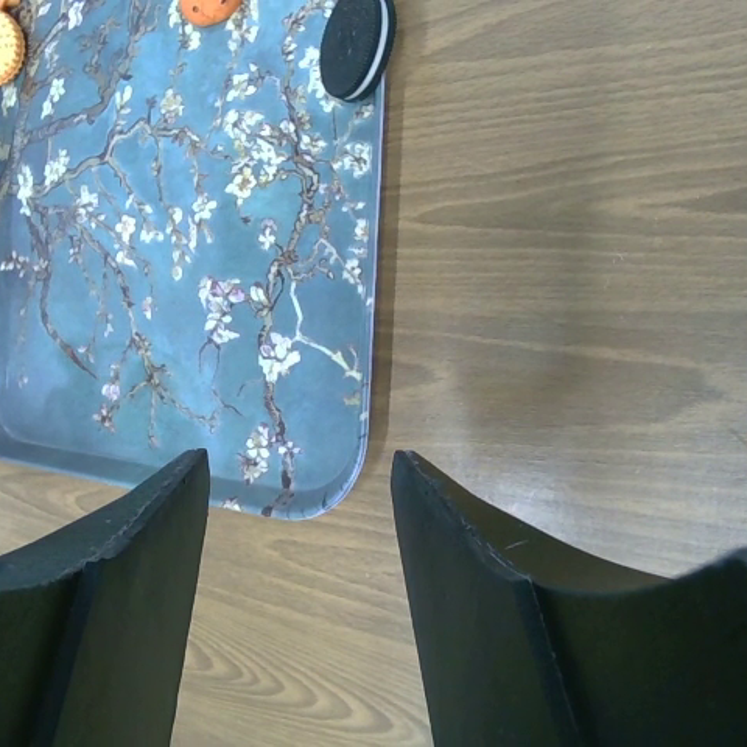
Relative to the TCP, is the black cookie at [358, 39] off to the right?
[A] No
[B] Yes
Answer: B
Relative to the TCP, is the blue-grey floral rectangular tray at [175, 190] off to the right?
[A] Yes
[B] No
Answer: B
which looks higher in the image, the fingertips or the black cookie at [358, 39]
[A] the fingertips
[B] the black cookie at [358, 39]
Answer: B
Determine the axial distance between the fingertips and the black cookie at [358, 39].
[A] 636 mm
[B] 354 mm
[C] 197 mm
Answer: C
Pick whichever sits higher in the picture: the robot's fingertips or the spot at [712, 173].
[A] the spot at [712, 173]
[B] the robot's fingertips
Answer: A
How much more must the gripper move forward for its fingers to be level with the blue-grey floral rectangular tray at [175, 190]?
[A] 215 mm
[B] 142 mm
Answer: A
